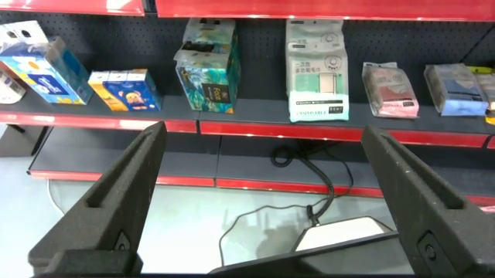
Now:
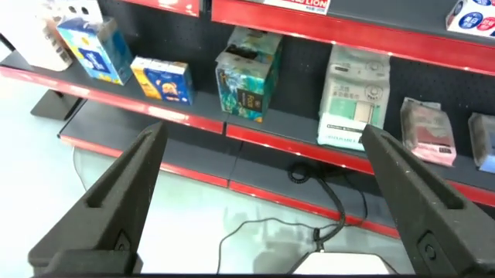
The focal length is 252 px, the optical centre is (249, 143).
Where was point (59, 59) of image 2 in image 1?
[11, 90]
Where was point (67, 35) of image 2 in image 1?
[13, 63]
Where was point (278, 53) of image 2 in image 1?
[234, 42]
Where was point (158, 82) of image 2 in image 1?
[120, 93]
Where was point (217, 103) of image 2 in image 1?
[185, 102]
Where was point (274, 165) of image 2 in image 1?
[256, 154]
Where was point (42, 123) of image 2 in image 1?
[7, 163]
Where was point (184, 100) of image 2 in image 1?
[151, 106]
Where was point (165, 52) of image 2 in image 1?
[123, 64]
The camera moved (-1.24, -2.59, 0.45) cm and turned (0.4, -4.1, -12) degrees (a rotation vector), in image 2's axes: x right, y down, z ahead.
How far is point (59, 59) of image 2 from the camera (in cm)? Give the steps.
Same point in image 1: (11, 90)
Lens distortion: too large to triangulate
Estimated depth ≈ 83.9 cm
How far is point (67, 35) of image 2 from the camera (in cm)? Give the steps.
Same point in image 1: (13, 63)
Lens distortion: too large to triangulate
Estimated depth ≈ 70.6 cm
